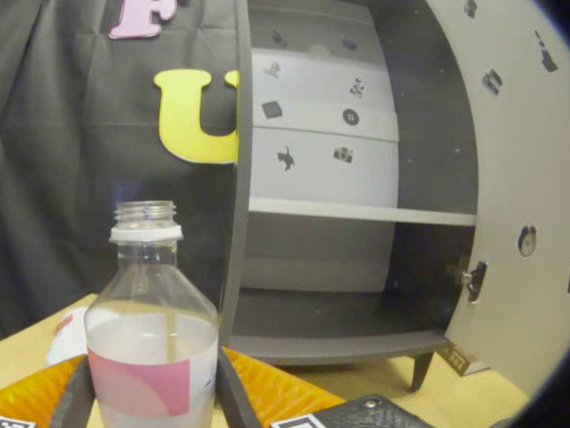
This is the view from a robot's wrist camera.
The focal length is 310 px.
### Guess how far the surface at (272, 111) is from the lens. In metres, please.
Approximately 0.654 m

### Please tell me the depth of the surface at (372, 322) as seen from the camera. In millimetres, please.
Approximately 510 mm

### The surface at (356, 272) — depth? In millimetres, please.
Approximately 690 mm

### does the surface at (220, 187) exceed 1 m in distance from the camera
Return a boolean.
False

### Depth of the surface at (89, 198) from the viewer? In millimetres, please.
Approximately 727 mm

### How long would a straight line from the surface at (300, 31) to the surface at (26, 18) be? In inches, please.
Approximately 41.5 in

